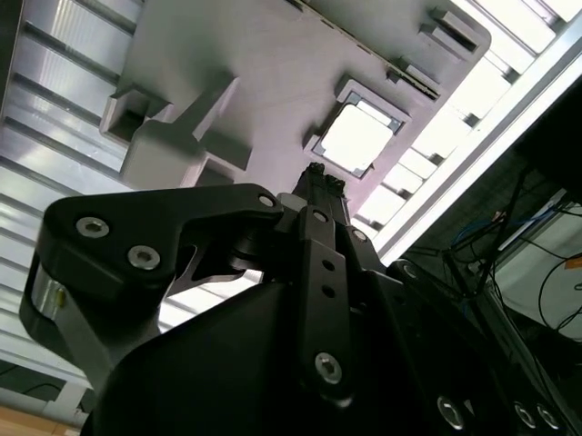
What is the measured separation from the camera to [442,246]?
4.552ft

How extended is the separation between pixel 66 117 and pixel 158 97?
0.273ft

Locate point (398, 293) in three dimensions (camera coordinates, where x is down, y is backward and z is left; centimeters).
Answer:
(2.1, -9.6, -2.9)

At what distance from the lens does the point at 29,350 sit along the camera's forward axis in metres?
0.443

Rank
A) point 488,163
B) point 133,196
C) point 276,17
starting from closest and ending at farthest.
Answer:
1. point 133,196
2. point 276,17
3. point 488,163

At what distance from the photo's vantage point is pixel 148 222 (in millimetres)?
83

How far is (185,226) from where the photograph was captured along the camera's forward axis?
0.296 ft

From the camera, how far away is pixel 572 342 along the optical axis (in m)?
1.516

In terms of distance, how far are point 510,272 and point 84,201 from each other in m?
1.463

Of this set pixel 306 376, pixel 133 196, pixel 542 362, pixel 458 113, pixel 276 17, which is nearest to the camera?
pixel 306 376

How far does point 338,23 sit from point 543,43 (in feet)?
0.484

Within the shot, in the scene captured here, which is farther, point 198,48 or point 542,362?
point 542,362

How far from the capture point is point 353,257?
11.5 cm

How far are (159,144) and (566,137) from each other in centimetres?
127.6

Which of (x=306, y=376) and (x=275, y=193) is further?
(x=275, y=193)

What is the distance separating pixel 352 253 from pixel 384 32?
19.5 centimetres

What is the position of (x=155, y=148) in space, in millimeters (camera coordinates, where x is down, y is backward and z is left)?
(-27, -146, 54)

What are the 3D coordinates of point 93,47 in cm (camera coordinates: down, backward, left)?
(-12.3, -26.1, 14.3)

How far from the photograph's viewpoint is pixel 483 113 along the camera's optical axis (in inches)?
11.05

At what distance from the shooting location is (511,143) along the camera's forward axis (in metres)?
0.293

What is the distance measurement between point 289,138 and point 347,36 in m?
0.085

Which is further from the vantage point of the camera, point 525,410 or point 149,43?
point 149,43

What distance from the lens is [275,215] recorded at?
4.52 inches
